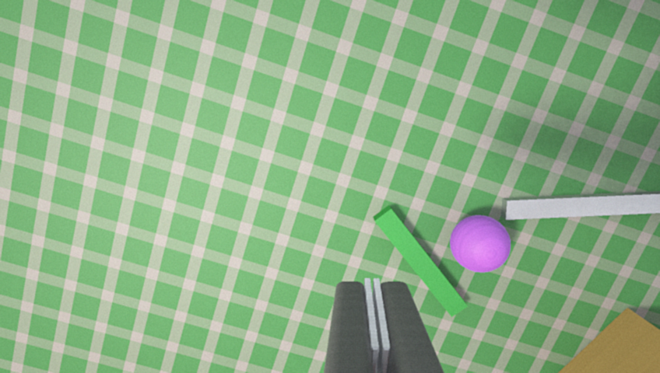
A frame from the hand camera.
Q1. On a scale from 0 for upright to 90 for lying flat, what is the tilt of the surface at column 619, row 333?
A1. 0 deg

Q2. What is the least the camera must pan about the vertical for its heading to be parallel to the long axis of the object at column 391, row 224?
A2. 36 deg

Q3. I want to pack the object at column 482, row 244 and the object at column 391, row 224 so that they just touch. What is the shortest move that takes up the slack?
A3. 1.7 centimeters

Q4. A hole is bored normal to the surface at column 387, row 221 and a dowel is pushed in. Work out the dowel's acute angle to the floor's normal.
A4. 0 deg

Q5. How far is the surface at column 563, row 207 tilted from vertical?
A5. 90 deg

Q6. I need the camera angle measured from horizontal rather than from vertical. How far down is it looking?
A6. 77 deg

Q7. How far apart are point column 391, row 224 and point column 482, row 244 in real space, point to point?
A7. 6.7 centimeters

